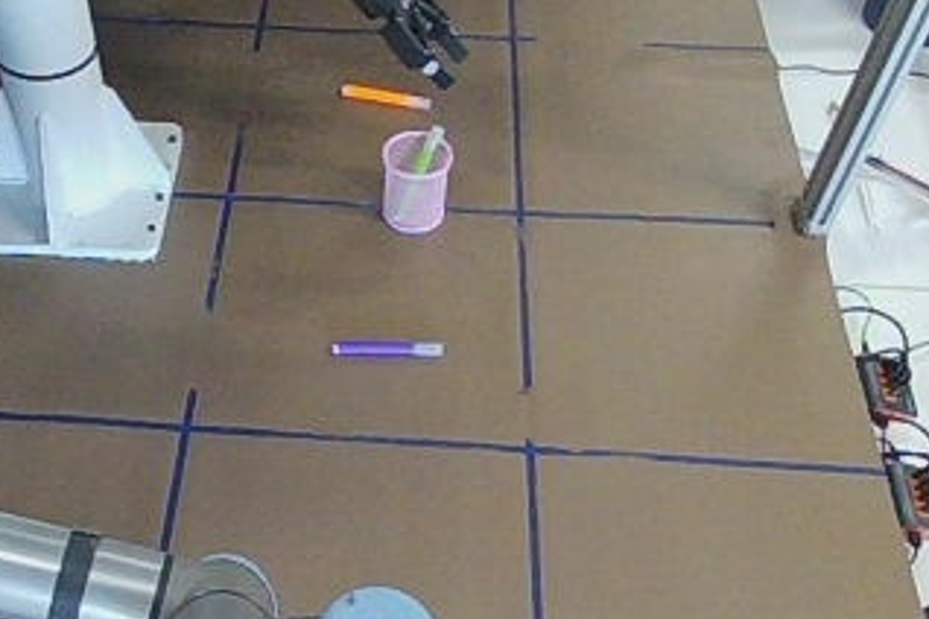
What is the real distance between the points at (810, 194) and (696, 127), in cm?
22.7
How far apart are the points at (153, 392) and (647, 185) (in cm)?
75.0
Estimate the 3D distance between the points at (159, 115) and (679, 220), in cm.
75.4
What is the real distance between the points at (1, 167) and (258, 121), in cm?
37.1
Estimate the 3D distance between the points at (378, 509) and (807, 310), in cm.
62.4
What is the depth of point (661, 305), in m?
1.368
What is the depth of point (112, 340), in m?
1.334
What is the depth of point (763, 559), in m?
1.156
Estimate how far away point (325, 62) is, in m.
1.655
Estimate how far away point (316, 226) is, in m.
1.447
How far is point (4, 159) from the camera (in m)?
1.456
